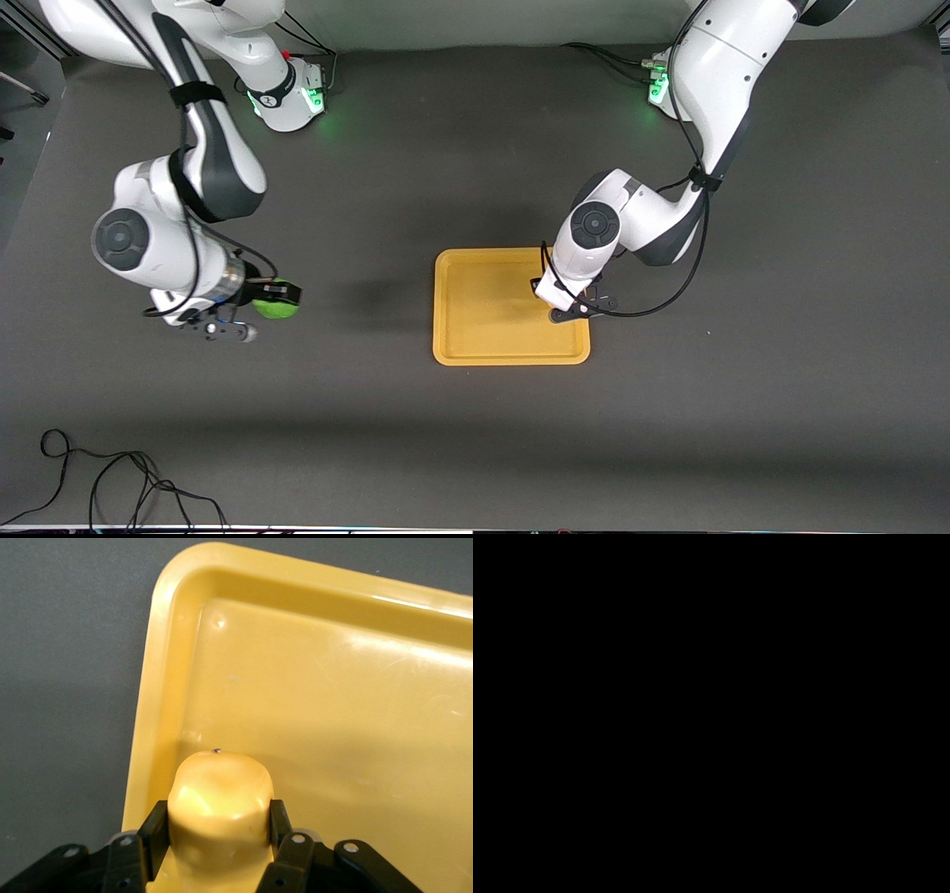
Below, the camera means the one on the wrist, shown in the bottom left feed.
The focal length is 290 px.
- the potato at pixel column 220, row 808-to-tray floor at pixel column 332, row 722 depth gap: 6.5 centimeters
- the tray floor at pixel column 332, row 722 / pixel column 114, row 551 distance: 18.4 centimeters
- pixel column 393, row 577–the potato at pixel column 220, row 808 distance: 18.2 centimeters
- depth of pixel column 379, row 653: 19.0 centimeters
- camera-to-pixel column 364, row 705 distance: 19.6 centimeters
